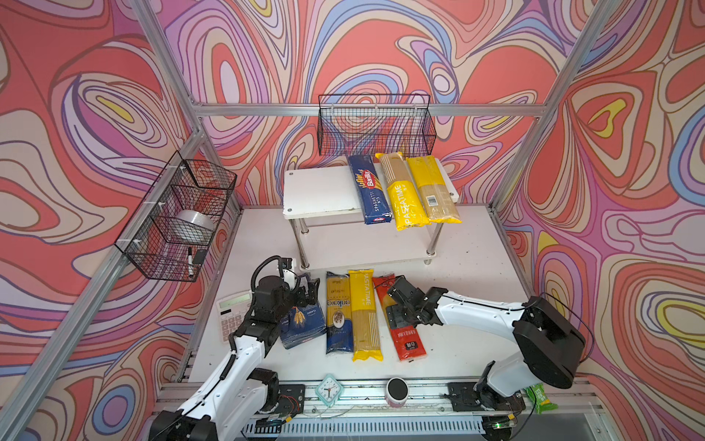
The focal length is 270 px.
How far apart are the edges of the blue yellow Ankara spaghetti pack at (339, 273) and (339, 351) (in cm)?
26.5
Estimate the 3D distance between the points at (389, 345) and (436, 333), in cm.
16.3
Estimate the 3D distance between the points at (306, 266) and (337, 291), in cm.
13.9
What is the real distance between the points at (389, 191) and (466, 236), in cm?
53.3
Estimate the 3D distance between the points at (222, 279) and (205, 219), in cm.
33.4
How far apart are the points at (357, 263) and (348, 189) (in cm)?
29.7
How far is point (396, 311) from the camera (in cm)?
79.9
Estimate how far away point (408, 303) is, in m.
0.684
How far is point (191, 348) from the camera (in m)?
0.882
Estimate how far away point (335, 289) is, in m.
0.945
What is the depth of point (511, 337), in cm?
48.6
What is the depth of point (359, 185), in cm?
75.9
